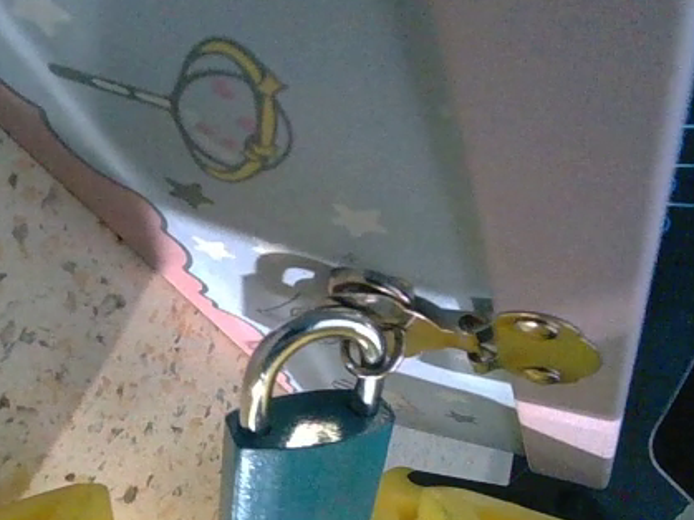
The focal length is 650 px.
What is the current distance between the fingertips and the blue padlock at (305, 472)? 1.0 cm
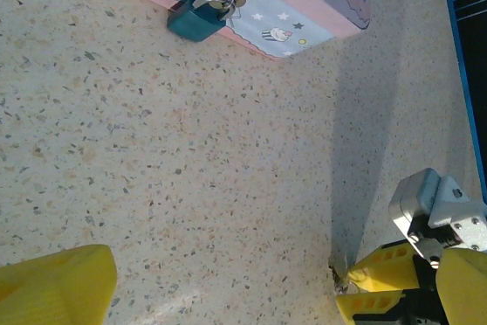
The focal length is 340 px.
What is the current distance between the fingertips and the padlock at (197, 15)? 14.0 cm
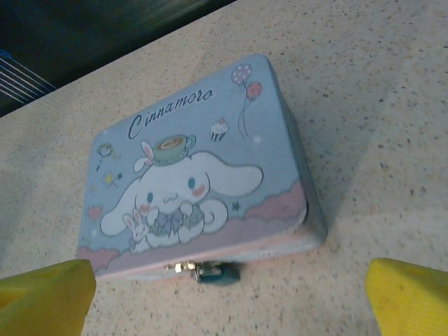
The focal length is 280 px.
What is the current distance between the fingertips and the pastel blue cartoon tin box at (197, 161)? 9.8 cm
